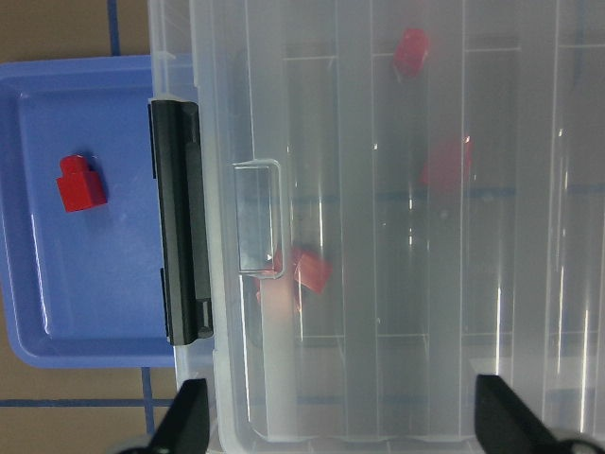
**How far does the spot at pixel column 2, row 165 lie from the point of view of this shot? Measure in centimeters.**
approximately 46.8 cm

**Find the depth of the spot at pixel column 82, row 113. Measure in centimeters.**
approximately 47.5 cm

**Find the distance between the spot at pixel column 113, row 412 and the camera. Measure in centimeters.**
approximately 52.5 cm

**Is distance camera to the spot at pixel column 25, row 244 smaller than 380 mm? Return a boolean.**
false

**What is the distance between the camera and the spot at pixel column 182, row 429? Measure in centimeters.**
approximately 11.7 cm

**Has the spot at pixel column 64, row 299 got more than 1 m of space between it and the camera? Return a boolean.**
false

